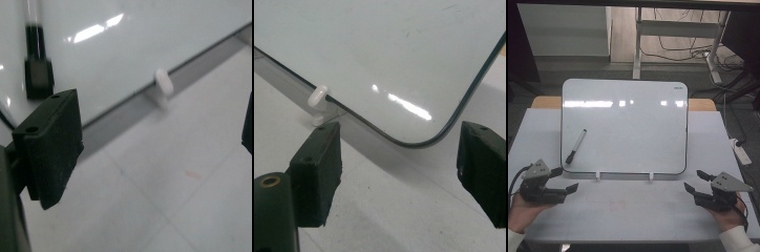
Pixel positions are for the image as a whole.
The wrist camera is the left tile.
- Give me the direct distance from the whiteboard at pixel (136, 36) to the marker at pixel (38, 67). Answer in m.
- 0.083 m.
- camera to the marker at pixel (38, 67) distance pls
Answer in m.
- 0.144 m.
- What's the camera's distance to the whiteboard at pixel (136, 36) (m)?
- 0.185 m.
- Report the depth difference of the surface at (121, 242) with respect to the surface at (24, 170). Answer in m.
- 0.073 m.
